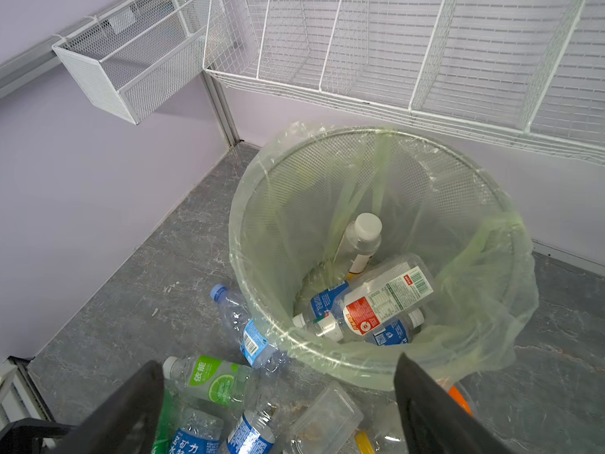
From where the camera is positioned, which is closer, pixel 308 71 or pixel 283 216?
pixel 283 216

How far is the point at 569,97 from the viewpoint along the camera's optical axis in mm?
382

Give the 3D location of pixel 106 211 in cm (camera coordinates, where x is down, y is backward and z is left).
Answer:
(-3.4, -58.1, 44.8)

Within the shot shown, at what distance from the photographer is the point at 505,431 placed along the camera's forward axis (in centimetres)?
40.6

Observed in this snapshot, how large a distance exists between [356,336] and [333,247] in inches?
6.59

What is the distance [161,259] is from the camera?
62.5 cm

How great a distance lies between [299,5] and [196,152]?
1.467 ft

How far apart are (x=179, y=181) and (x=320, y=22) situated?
505mm

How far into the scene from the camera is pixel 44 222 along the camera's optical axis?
1.600 feet

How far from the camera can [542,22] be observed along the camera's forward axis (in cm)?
34.2

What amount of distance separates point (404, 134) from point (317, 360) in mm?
256

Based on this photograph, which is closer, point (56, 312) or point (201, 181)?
point (56, 312)

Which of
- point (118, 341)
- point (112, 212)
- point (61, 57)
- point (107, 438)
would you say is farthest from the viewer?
point (112, 212)

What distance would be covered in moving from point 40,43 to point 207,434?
633 millimetres

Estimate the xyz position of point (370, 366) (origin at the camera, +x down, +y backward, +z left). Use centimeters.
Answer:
(9.3, -20.3, -4.7)

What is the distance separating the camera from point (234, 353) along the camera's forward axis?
49.4cm

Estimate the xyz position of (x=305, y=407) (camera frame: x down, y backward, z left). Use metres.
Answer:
(0.266, -0.440, -0.003)

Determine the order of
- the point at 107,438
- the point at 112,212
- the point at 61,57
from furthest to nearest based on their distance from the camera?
1. the point at 112,212
2. the point at 61,57
3. the point at 107,438

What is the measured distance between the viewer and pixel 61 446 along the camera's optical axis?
60mm

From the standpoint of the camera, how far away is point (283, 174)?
0.348 metres

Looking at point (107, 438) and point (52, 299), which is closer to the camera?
point (107, 438)

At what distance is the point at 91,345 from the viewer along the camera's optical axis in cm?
53.2

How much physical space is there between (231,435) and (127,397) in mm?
393
